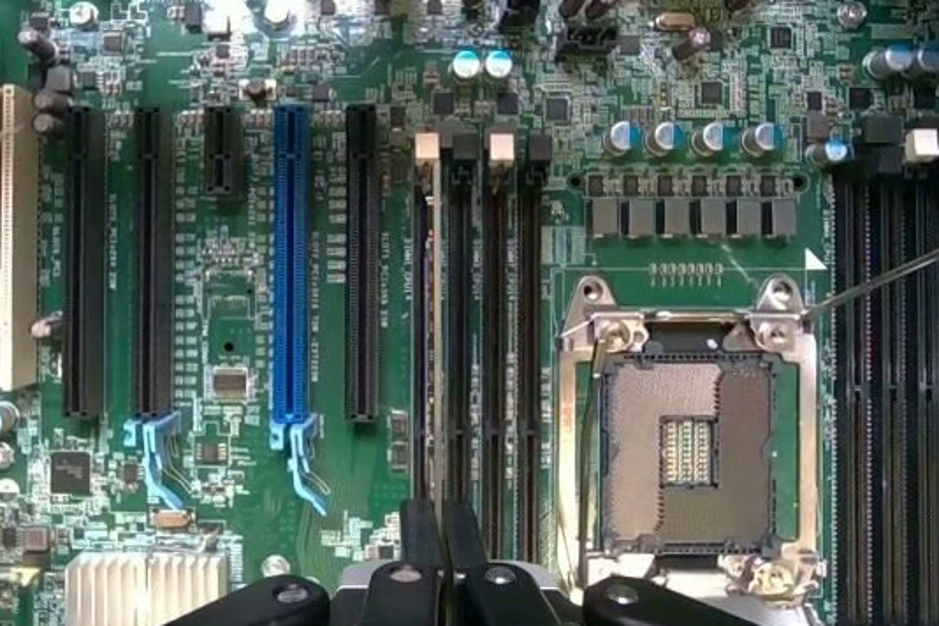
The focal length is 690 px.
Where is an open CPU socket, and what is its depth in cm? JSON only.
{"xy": [693, 449], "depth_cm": 20.2}
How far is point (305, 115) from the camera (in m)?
0.20
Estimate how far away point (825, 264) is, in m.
0.20
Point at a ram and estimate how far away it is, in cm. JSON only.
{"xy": [431, 326], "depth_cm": 20.3}
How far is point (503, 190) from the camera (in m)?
0.20
